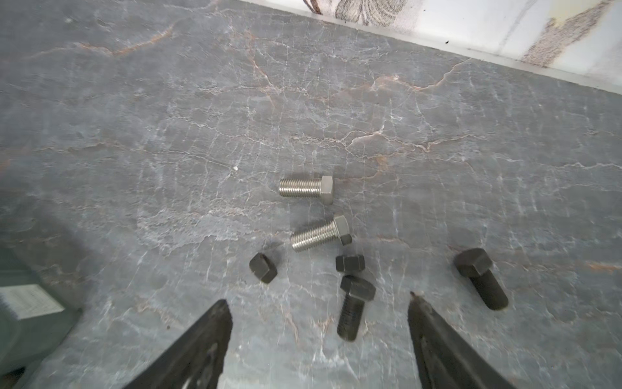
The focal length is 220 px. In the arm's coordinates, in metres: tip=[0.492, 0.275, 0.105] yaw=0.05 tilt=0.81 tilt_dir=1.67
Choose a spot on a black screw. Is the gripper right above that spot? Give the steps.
Black screw: at (359, 289)
Where the gripper would land: (322, 291)
Error right in the picture ≈ 0.028 m
Error up in the picture ≈ 0.003 m
Picture right, in the arm's axes = (cos(yaw), sin(yaw)) = (cos(0.05), sin(0.05)) = (0.999, 0.050)
Picture up, in the arm's axes = (-sin(yaw), cos(yaw)) = (-0.050, 0.999)
Move = error right * picture right + error up * picture up = 0.028 * (0.999, 0.050) + 0.003 * (-0.050, 0.999) = (0.028, 0.004) m
Target = tip + move = (0.492, 0.275) + (0.028, 0.004) = (0.520, 0.279) m
Length of the move = sqrt(0.028^2 + 0.004^2) = 0.028 m
Lined up (within 0.02 m)? 0.028 >= 0.02, so no
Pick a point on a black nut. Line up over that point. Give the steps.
Black nut: at (262, 266)
Where the gripper would land: (322, 291)
Error right in the picture ≈ -0.046 m
Error up in the picture ≈ 0.017 m
Picture right, in the arm's axes = (cos(yaw), sin(yaw)) = (cos(0.05), sin(0.05)) = (0.999, 0.050)
Picture up, in the arm's axes = (-sin(yaw), cos(yaw)) = (-0.050, 0.999)
Move = error right * picture right + error up * picture up = -0.046 * (0.999, 0.050) + 0.017 * (-0.050, 0.999) = (-0.047, 0.015) m
Target = tip + move = (0.492, 0.275) + (-0.047, 0.015) = (0.445, 0.290) m
Length of the move = sqrt((-0.047)^2 + 0.015^2) = 0.049 m
Already lined up (within 0.02 m)? 0.049 >= 0.02, so no
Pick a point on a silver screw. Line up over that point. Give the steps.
Silver screw: at (335, 230)
Where the gripper would land: (322, 291)
Error right in the picture ≈ 0.012 m
Error up in the picture ≈ 0.044 m
Picture right, in the arm's axes = (cos(yaw), sin(yaw)) = (cos(0.05), sin(0.05)) = (0.999, 0.050)
Picture up, in the arm's axes = (-sin(yaw), cos(yaw)) = (-0.050, 0.999)
Move = error right * picture right + error up * picture up = 0.012 * (0.999, 0.050) + 0.044 * (-0.050, 0.999) = (0.010, 0.045) m
Target = tip + move = (0.492, 0.275) + (0.010, 0.045) = (0.502, 0.320) m
Length of the move = sqrt(0.010^2 + 0.045^2) = 0.046 m
Already lined up (within 0.02 m)? 0.046 >= 0.02, so no
